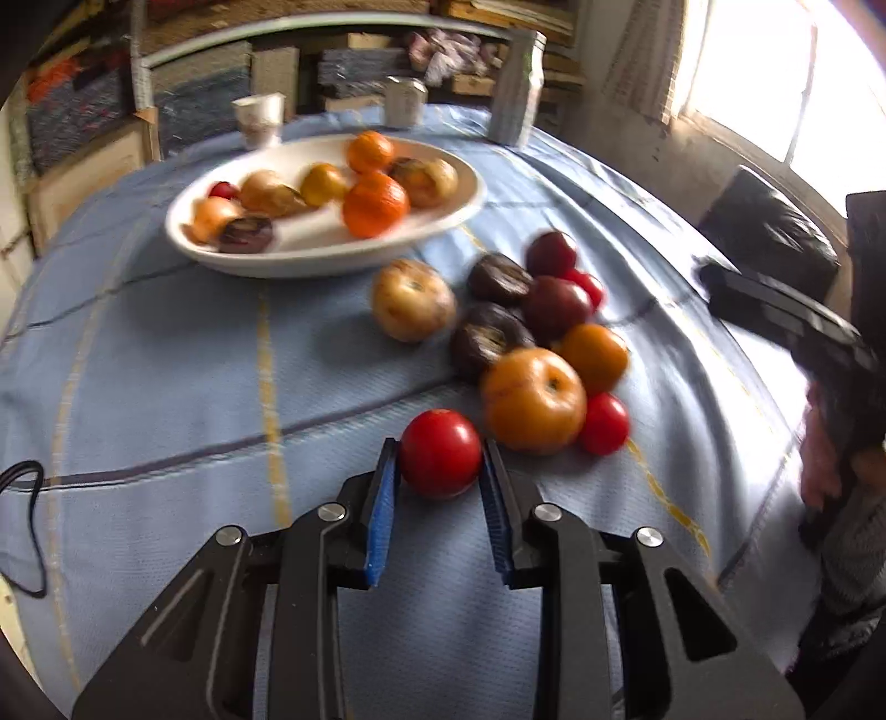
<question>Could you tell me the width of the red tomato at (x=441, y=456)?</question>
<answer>approx. 2.7 centimeters</answer>
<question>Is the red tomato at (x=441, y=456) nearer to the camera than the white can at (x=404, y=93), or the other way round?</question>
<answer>the red tomato</answer>
